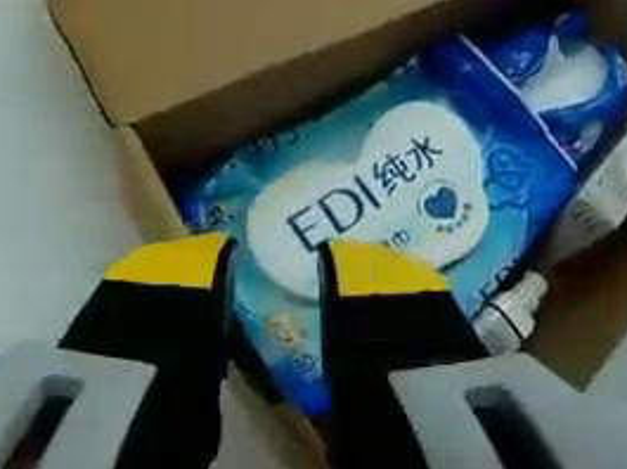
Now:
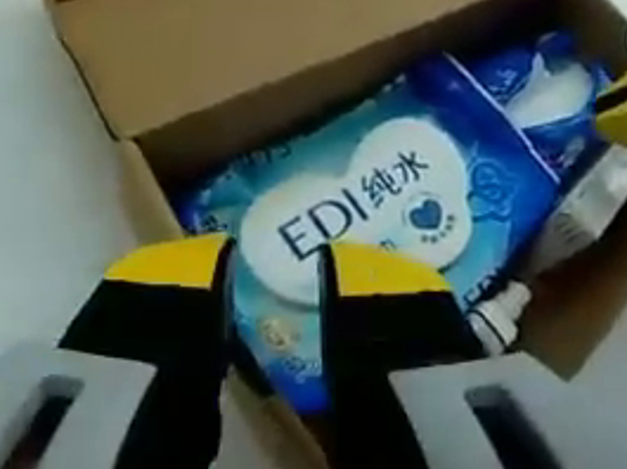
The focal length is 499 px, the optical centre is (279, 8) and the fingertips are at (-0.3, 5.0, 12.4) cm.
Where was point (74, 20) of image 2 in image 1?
[70, 3]
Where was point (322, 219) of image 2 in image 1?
[333, 208]
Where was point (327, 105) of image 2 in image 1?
[339, 87]
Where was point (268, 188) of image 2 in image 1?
[275, 177]
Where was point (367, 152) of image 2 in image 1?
[379, 138]
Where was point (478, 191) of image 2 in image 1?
[494, 178]
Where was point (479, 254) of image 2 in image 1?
[496, 244]
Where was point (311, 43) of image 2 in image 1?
[317, 25]
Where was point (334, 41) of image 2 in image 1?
[342, 22]
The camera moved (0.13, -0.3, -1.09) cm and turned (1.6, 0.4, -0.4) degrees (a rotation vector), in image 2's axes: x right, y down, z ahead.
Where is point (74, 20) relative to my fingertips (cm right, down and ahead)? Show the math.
In image 1: (70, 3)
Lens distortion: too large to triangulate
Estimated depth ≈ 24.1 cm
Right of the camera ≈ -10.5 cm
Down from the camera ≈ 0.6 cm
Offset = (right, down, depth) − fingertips = (-10.5, 0.6, 24.1) − (-0.3, 5.0, 12.4) = (-10.2, -4.4, 11.7) cm
Is that point where the fingertips would close? no
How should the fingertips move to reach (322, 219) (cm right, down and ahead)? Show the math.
In image 1: (333, 208)
Lens distortion: too large to triangulate
Estimated depth ≈ 19.5 cm
Right of the camera ≈ 1.8 cm
Down from the camera ≈ 8.8 cm
Offset = (right, down, depth) − fingertips = (1.8, 8.8, 19.5) − (-0.3, 5.0, 12.4) = (2.1, 3.8, 7.1) cm
Is that point where the fingertips would close? no
